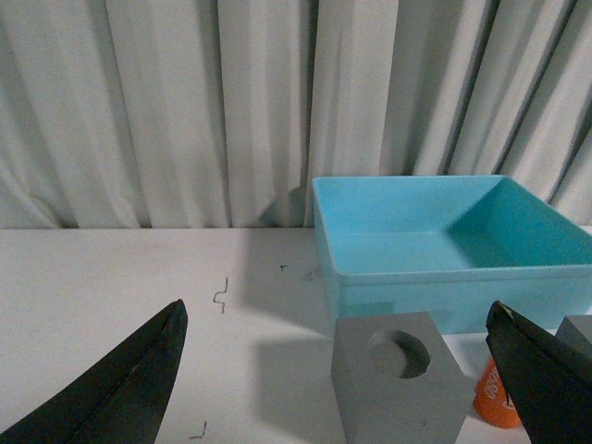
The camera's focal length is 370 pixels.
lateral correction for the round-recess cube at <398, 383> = right
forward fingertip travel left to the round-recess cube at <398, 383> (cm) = 11
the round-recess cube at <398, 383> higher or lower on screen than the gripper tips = lower
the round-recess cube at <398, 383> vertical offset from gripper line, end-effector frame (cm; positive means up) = -18
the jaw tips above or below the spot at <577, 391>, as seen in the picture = above
